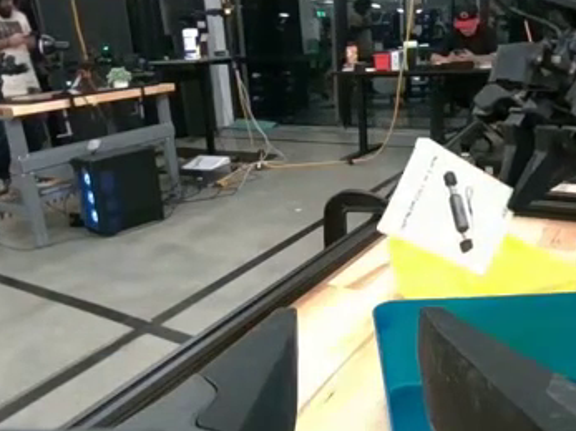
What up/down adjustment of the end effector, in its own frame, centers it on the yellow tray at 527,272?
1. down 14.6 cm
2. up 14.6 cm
1
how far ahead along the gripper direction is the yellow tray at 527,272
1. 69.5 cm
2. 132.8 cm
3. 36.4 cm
3
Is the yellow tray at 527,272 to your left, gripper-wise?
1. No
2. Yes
1
